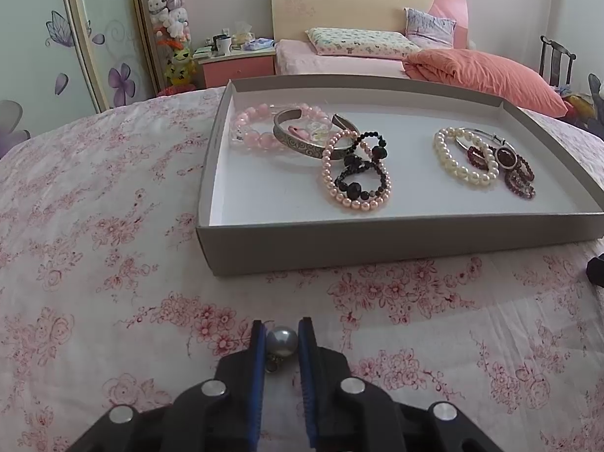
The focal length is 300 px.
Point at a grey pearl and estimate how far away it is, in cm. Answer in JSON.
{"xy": [282, 339], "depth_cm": 11.7}
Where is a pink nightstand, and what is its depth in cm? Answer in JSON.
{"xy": [238, 64], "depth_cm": 153.1}
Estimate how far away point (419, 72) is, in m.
1.126
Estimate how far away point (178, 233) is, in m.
0.170
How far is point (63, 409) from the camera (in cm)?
10.2
